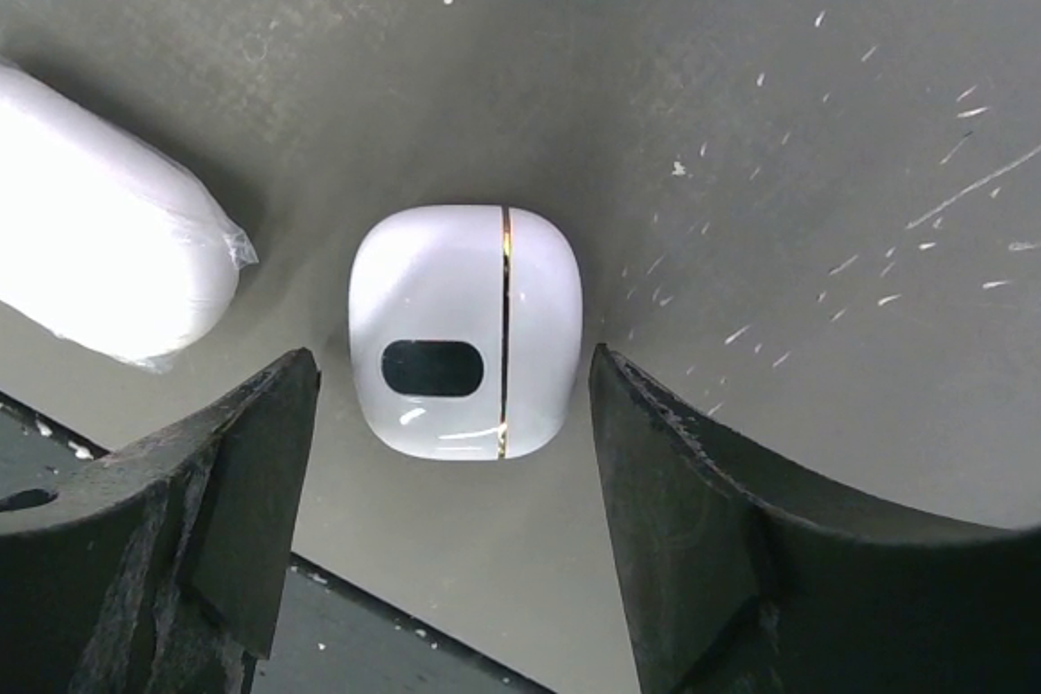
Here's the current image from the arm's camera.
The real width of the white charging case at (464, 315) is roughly 0.043 meters.
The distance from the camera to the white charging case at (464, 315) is 0.130 meters.
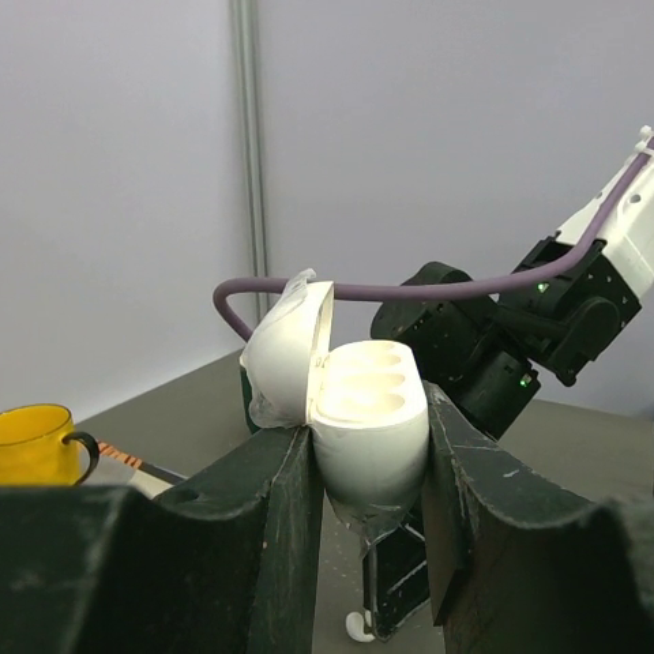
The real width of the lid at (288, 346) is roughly 0.018 meters.
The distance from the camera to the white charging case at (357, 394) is 0.111 meters.
